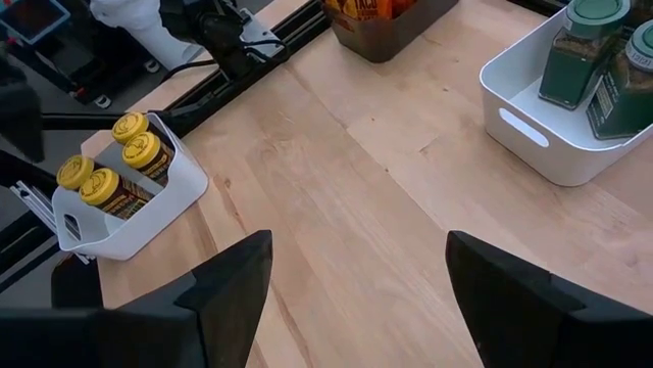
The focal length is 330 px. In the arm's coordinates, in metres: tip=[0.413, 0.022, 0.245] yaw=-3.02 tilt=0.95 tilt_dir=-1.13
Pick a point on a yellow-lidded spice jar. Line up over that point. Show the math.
Yellow-lidded spice jar: pixel (109, 193)
Where the gripper would land: (444, 328)
Error right in the image ~ -0.360 m
Error up in the image ~ 0.155 m
Image right, in the arm's axes = (cos(yaw), sin(yaw)) = (cos(-3.02), sin(-3.02)) = (-0.993, -0.121)
Image up, in the arm's axes = (-sin(yaw), cos(yaw)) = (0.121, -0.993)
Move = error right * image right + error up * image up = -0.360 * (-0.993, -0.121) + 0.155 * (0.121, -0.993) = (0.376, -0.110) m
New position = tip + move = (0.413, 0.022) + (0.376, -0.110) = (0.789, -0.088) m
Distance to move = sqrt(0.376**2 + (-0.110)**2) = 0.392 m
Already lined up (within 0.02 m)? 0.392 >= 0.02, so no
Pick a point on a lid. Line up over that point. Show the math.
Lid: pixel (141, 148)
Where the gripper would land: (444, 328)
Error right in the image ~ -0.328 m
Error up in the image ~ 0.213 m
Image right, in the arm's axes = (cos(yaw), sin(yaw)) = (cos(-3.02), sin(-3.02)) = (-0.993, -0.121)
Image up, in the arm's axes = (-sin(yaw), cos(yaw)) = (0.121, -0.993)
Move = error right * image right + error up * image up = -0.328 * (-0.993, -0.121) + 0.213 * (0.121, -0.993) = (0.351, -0.172) m
New position = tip + move = (0.413, 0.022) + (0.351, -0.172) = (0.764, -0.150) m
Distance to move = sqrt(0.351**2 + (-0.172)**2) = 0.391 m
Already lined up (within 0.02 m)? 0.391 >= 0.02, so no
